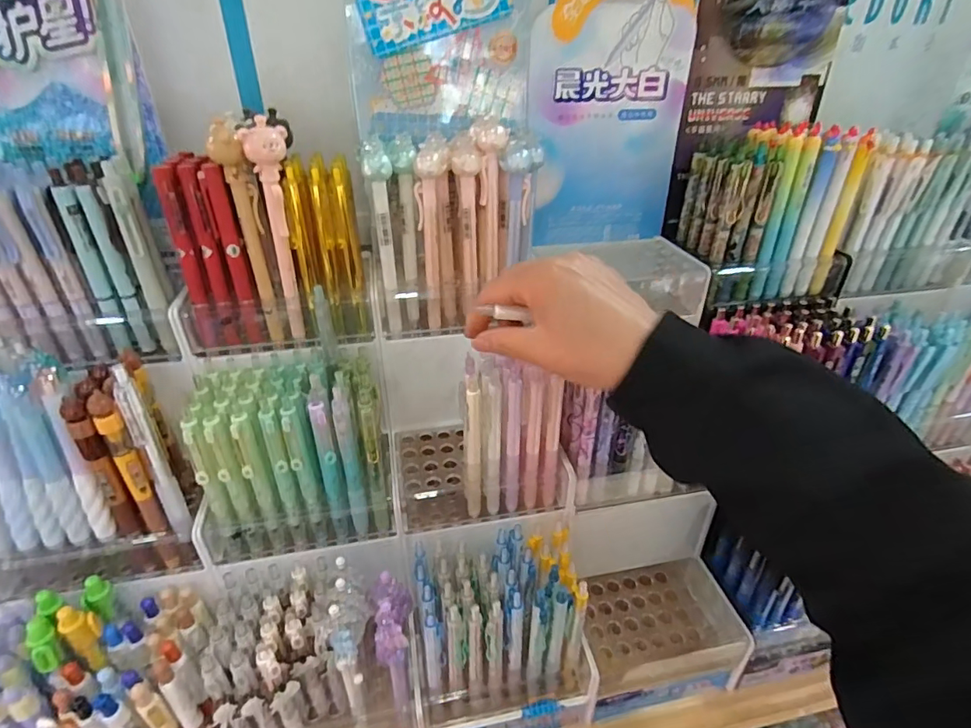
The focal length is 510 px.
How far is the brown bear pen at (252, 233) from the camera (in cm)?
35.9
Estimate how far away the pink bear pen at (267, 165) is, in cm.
35.4
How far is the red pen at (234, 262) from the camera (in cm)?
35.7
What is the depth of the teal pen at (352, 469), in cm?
37.0
